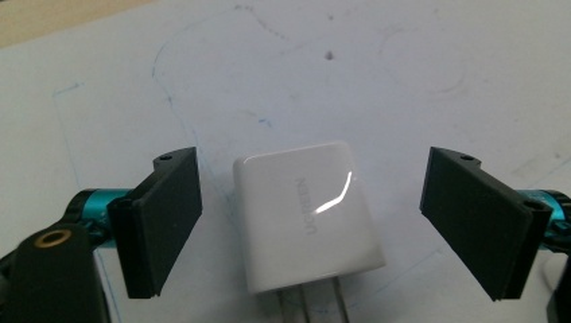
**Question:** I'd like to know the width of the white USB charger. (in mm)
**Answer:** approximately 44 millimeters

